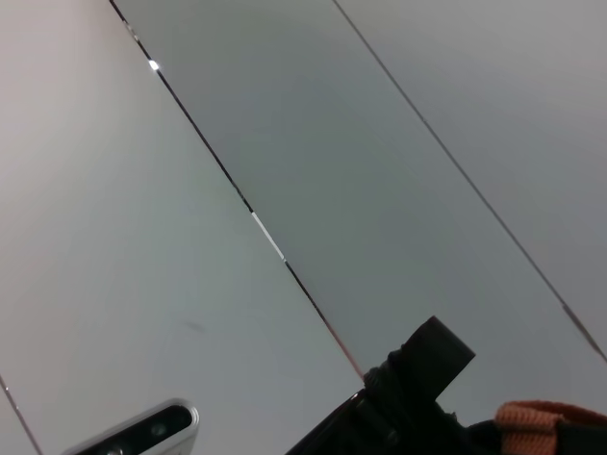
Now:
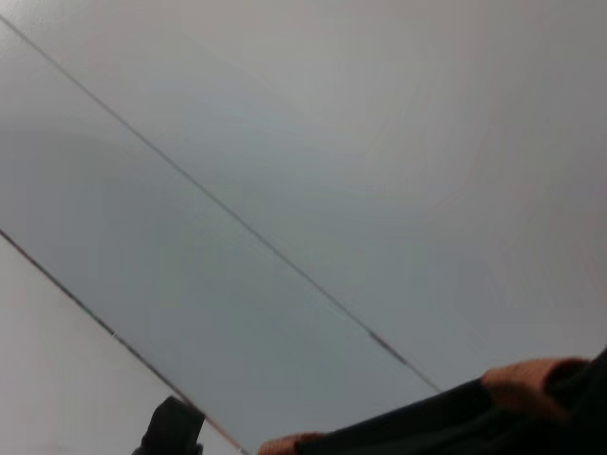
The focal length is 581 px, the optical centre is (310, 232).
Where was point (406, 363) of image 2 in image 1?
[598, 350]
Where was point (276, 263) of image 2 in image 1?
[470, 198]
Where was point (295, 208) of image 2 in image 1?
[516, 139]
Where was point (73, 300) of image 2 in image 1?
[241, 190]
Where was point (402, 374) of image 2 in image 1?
[588, 361]
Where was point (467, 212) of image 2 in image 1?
out of view
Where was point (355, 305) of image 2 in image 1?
[555, 268]
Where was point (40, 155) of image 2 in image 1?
[244, 33]
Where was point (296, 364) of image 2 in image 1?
[459, 314]
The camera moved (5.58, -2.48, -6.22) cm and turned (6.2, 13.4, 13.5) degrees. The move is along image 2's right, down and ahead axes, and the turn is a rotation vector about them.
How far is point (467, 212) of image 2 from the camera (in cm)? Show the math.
Match in image 1: out of view, so can't triangulate
Estimated depth ≈ 53.1 cm
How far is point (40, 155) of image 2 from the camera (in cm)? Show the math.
Match in image 1: (244, 33)
Lens distortion: small
With the camera's turn undone = (244, 33) rotated by (-6.2, -13.4, -13.5) degrees = (65, 128)
Shift in y = 128 - 155 = -27 px
Pixels from centre = 128 - 232 = -104 px
Depth = (focal length × move down - pixels from centre × move ahead) / shift = (581 × (-2.48) - (-104) × (-6.22)) / (-27) = (-1440.88 - 646.88) / (-27) = -2087.76 / (-27) = 77.3 cm
